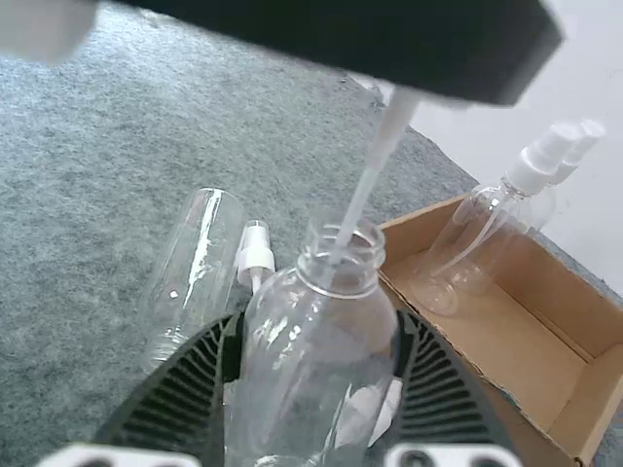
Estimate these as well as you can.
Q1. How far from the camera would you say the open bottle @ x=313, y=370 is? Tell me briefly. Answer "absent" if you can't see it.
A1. That's 0.114 metres.

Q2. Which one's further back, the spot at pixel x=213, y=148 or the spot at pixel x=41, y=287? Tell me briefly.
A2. The farther one is the spot at pixel x=213, y=148.

